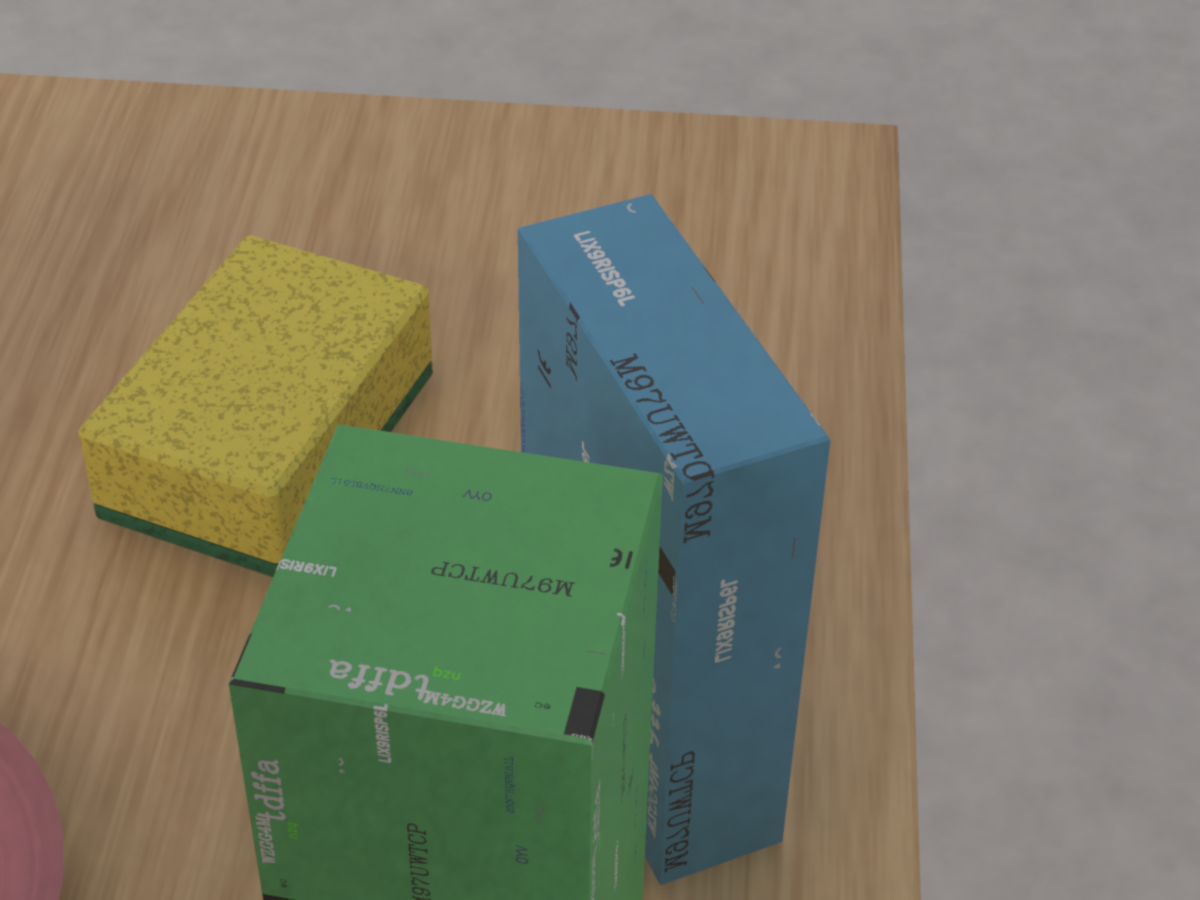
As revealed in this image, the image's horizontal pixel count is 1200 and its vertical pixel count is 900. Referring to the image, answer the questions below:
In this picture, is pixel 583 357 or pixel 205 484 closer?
pixel 583 357

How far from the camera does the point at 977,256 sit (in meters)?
2.029

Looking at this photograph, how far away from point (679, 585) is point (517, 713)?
11.6 cm

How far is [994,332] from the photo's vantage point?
195.2cm

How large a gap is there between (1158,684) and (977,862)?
0.226 metres

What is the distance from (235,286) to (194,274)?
7.0 centimetres

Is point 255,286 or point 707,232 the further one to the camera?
point 707,232

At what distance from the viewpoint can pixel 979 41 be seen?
2282 millimetres

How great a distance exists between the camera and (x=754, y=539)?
518 mm

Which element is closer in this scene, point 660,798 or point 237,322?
point 660,798

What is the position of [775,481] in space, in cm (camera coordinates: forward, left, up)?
(50.7, -4.0, -0.7)

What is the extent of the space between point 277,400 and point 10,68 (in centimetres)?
165.8

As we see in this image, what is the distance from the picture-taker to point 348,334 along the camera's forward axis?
0.706 m

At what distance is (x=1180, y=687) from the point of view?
1.663 meters

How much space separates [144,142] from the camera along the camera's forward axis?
2.765 feet

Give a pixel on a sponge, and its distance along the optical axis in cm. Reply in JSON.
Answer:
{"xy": [254, 399], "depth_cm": 68.3}

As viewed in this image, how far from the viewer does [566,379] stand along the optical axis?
0.555 m

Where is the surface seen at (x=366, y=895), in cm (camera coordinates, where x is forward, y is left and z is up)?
(45.3, 4.8, -9.1)
